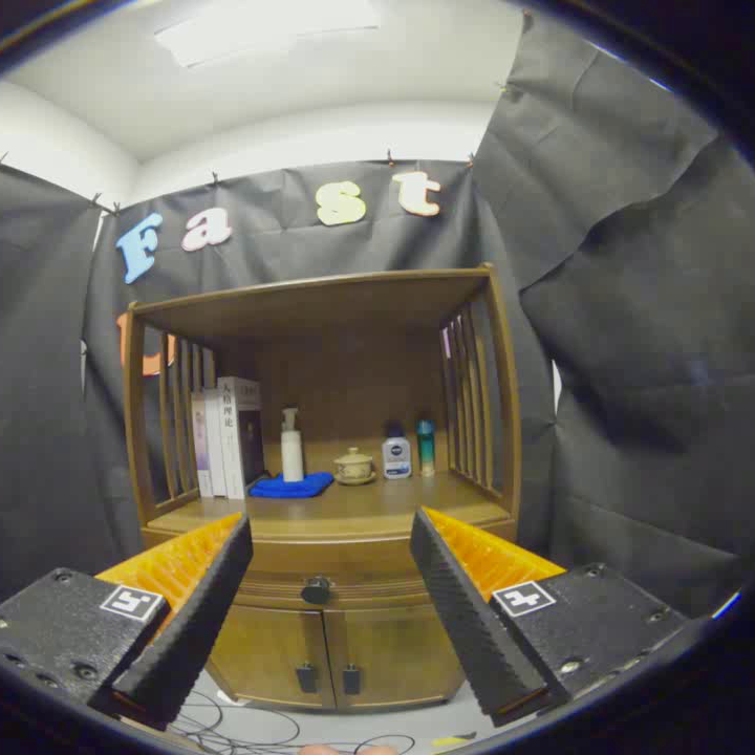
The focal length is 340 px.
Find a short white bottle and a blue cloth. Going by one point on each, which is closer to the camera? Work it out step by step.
Short white bottle: at (393, 447), depth ≈ 70.6 cm
Blue cloth: at (273, 489), depth ≈ 62.4 cm
Comparison: 62.4 < 70.6
Answer: blue cloth
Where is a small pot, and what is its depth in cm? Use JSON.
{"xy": [357, 473], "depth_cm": 66.8}
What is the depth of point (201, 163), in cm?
168.4
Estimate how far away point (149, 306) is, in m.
0.474
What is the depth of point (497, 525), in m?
0.373
